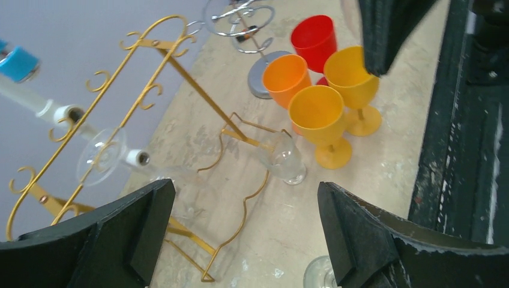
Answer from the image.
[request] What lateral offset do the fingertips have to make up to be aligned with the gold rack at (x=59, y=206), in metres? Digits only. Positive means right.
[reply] -0.208
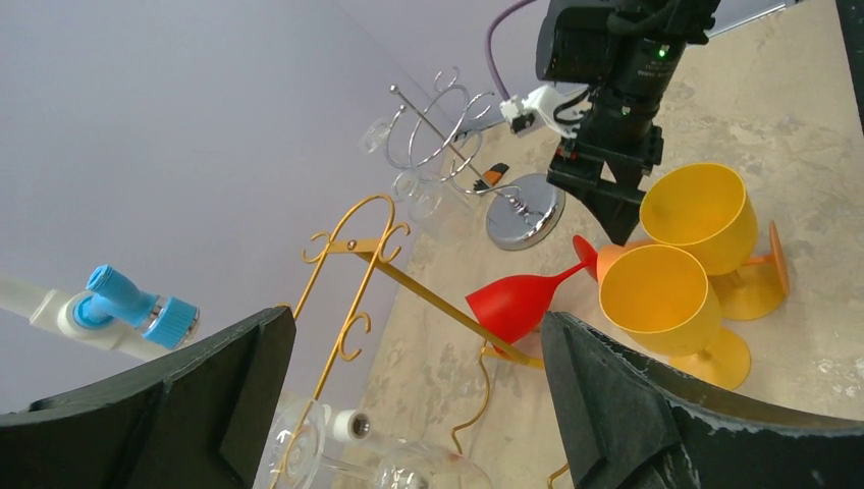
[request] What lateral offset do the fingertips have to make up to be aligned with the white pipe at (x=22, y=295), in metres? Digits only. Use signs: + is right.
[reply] -0.331
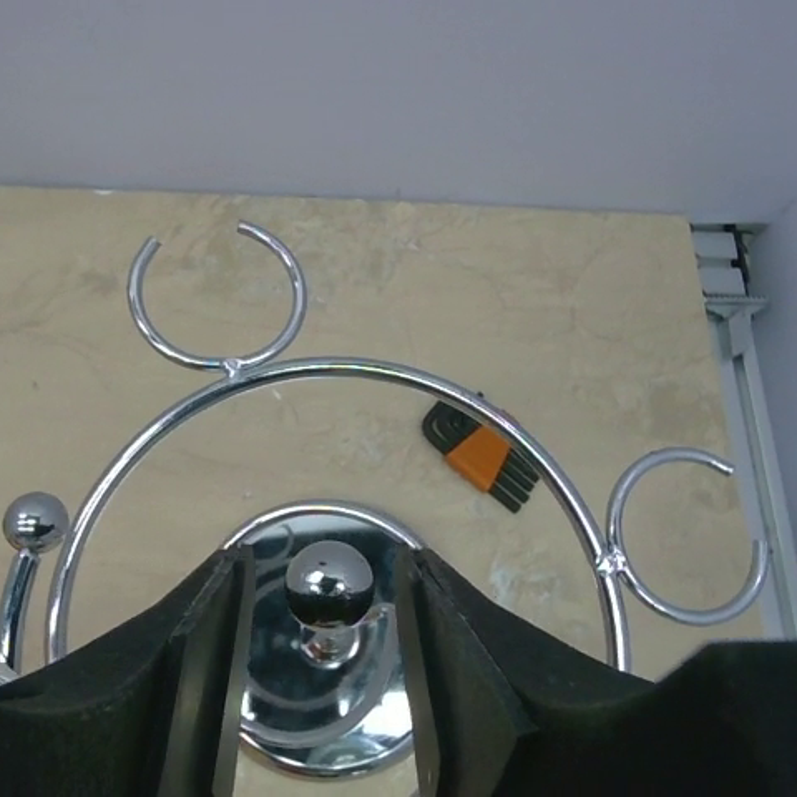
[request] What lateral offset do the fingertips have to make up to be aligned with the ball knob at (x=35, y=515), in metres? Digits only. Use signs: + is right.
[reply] -0.064
